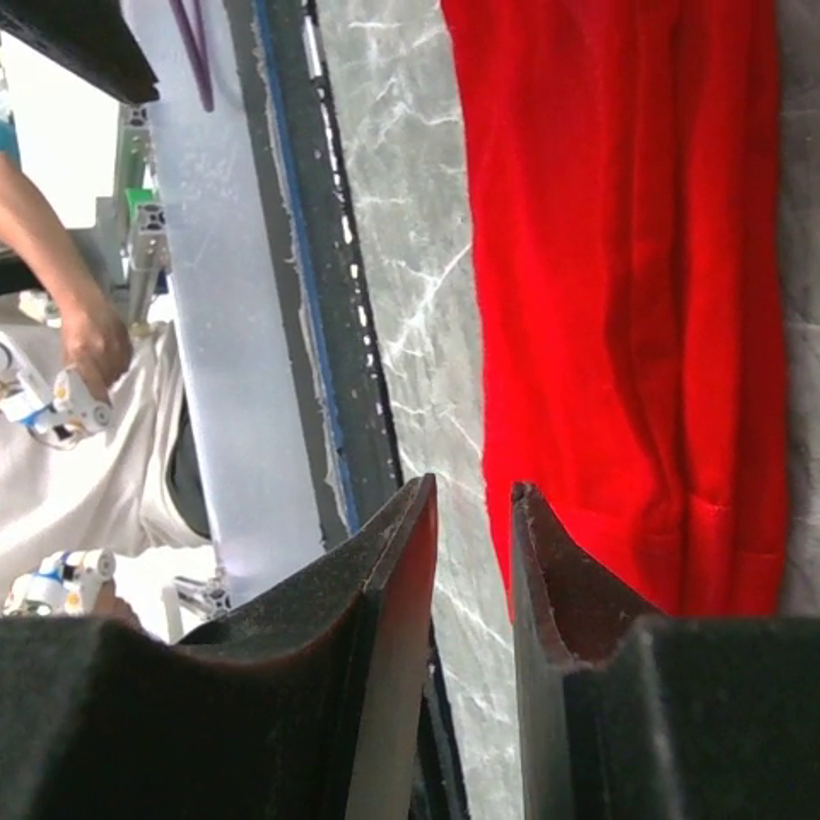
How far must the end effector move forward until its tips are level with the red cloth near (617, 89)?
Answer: Roughly 5.1 centimetres ahead of the tips.
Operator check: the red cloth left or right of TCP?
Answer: Right, judging by the image.
